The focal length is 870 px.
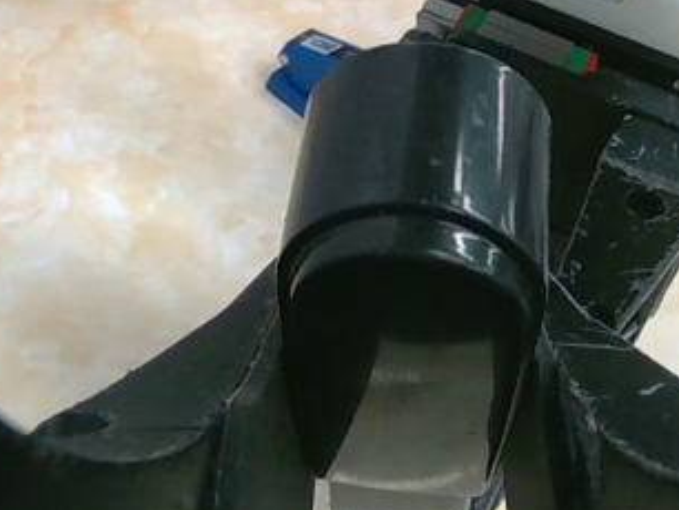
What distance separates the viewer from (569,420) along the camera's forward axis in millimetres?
76

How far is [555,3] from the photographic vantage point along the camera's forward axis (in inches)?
6.63

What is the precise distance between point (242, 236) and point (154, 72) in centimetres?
11.3

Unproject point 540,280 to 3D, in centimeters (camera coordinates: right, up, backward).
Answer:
(2.2, -0.3, -9.5)

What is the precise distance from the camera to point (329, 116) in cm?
10.3

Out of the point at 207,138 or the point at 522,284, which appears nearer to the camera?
the point at 522,284

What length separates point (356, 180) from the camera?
94mm

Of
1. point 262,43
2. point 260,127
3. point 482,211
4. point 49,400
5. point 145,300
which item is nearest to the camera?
point 482,211

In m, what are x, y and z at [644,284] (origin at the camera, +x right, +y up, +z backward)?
(0.061, -0.006, -0.171)

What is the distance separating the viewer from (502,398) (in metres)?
0.084

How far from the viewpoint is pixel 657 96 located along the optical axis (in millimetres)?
162

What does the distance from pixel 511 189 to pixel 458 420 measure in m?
0.028

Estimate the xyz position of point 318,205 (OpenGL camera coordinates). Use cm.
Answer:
(-0.2, 0.6, -9.5)

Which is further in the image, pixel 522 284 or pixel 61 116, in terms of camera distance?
pixel 61 116

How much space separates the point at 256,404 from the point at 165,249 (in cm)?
32.4

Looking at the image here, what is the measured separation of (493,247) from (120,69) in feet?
1.312

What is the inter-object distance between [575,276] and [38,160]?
302 millimetres

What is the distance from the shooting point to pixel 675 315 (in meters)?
0.457

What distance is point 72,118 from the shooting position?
1.407 ft

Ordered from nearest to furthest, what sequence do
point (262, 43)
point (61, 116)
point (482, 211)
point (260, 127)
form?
point (482, 211) → point (61, 116) → point (260, 127) → point (262, 43)

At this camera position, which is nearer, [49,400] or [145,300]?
[49,400]

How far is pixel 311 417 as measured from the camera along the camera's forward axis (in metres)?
0.092

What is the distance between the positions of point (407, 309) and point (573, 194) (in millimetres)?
104
